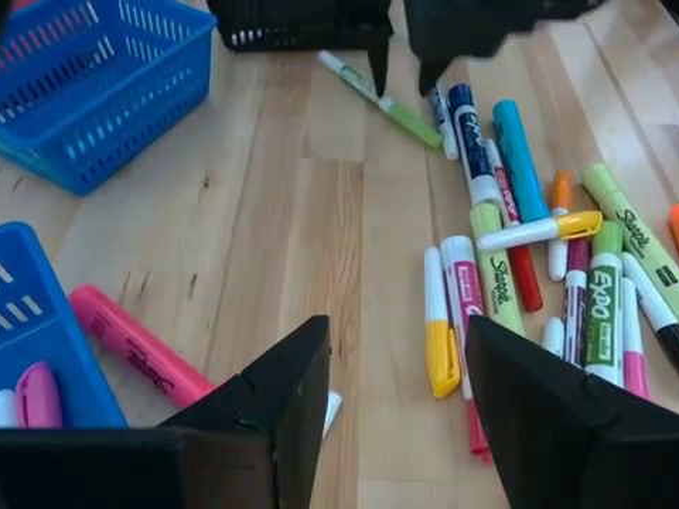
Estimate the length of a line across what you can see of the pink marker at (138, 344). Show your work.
Physical size ~ 1.8 cm
Edge pixels: (124, 361), (150, 331)
Size in the image = sqrt((150 - 124)**2 + (361 - 331)**2) = 40 px
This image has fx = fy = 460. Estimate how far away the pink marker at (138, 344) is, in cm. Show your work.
Distance from the camera = focal length * physical size / size in the image = 460 * 1.8 / 40 = 20.7 cm
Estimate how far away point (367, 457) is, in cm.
20.7
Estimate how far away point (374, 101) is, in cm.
35.2
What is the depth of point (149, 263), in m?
0.259
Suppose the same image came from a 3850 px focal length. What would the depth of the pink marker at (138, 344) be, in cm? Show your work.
Distance from the camera = focal length * physical size / size in the image = 3850 * 1.8 / 40 = 173.2 cm
